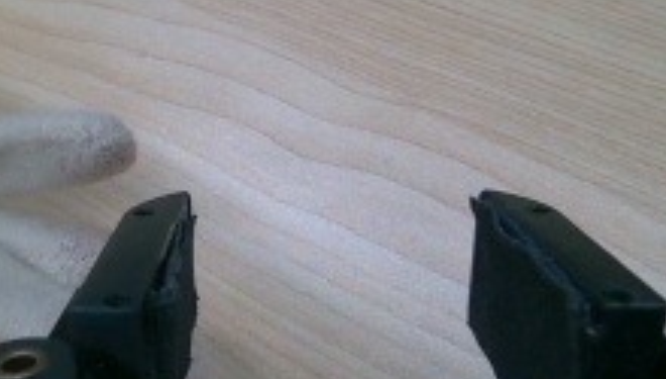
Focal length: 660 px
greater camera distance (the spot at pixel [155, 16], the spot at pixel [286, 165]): The spot at pixel [155, 16].
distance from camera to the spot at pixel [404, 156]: 0.19 metres.
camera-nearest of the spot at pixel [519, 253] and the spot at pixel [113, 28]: The spot at pixel [519, 253].
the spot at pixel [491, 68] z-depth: 0.20 metres.
